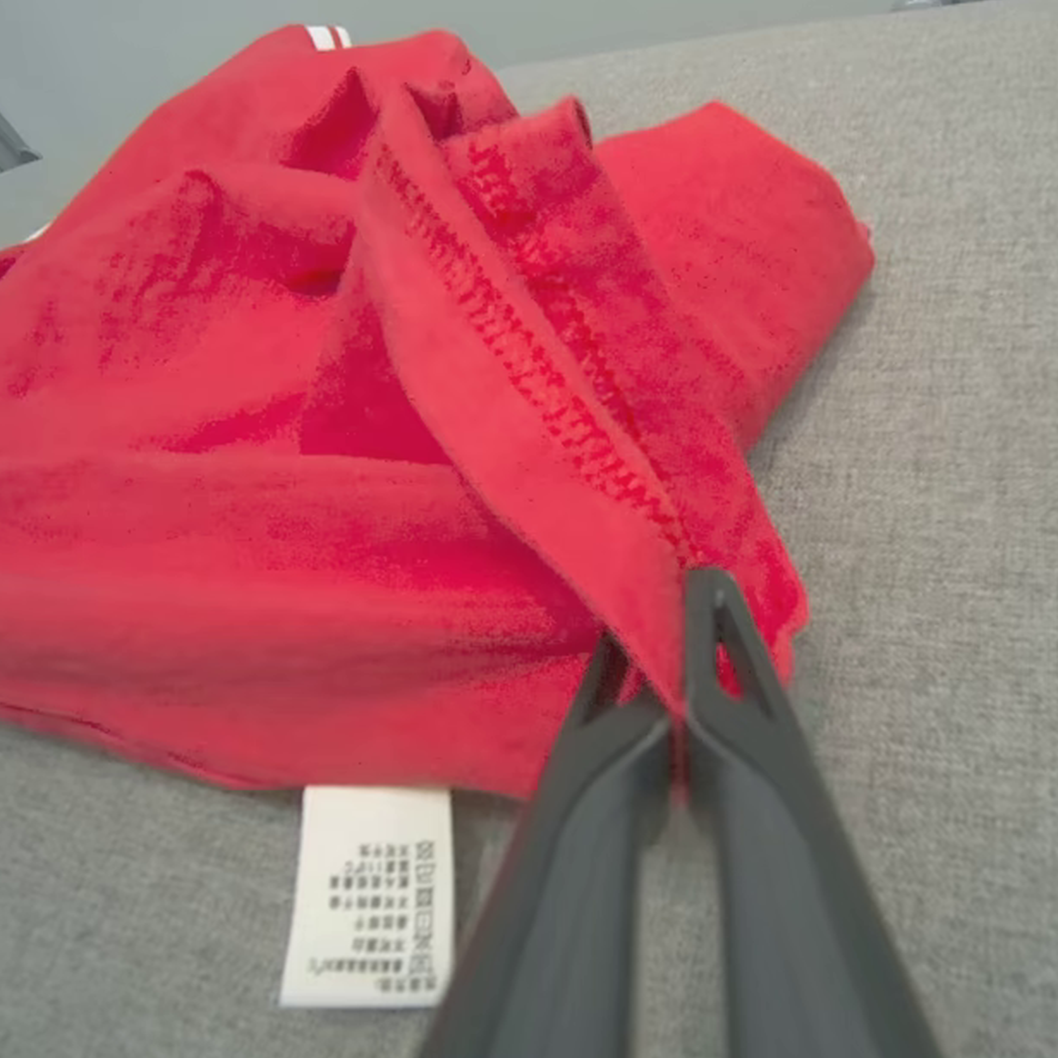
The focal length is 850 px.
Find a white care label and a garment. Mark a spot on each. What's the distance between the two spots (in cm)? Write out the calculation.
White care label: at (376, 861), depth ≈ 13.4 cm
Garment: at (231, 483), depth ≈ 16.3 cm
Gap across the image ≈ 7.2 cm
Depth gap = 16.3 − 13.4 = 2.9 cm
Total distance = √(gap across the image² + depth gap²) = √(7.2² + 2.9²) = 7.8 cm
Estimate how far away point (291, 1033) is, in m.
0.130
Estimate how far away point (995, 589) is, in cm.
13.9
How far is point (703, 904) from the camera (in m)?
0.124
